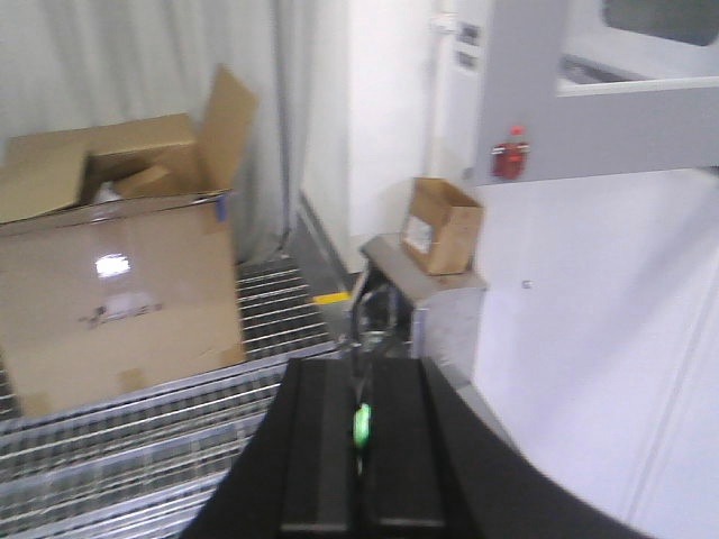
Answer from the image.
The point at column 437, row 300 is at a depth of 139.1 centimeters.
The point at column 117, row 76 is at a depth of 155.2 centimeters.
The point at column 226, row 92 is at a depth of 131.8 centimeters.
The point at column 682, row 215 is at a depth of 82.6 centimeters.
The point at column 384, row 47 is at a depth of 156.4 centimeters.
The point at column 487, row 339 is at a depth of 148.5 centimeters.
